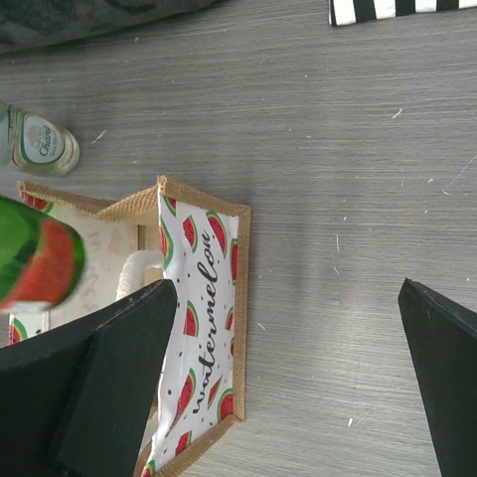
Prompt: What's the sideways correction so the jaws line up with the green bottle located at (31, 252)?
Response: left 14.4 cm

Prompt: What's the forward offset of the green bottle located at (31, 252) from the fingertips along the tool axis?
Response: 5.2 cm

